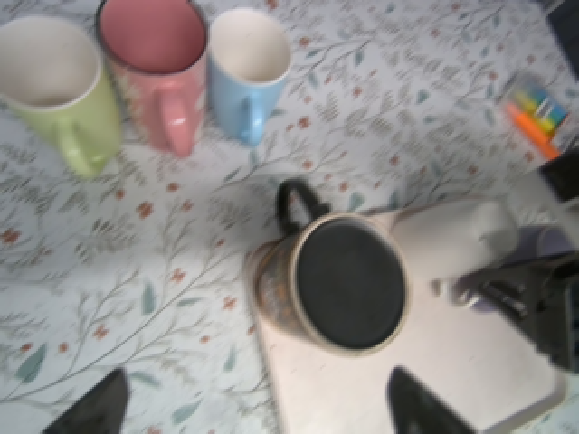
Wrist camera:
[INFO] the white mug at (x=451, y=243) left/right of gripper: right
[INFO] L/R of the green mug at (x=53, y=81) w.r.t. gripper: left
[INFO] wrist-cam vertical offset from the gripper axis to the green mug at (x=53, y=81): up by 9.8 centimetres
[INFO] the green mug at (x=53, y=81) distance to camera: 24.8 centimetres
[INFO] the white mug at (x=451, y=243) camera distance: 28.0 centimetres
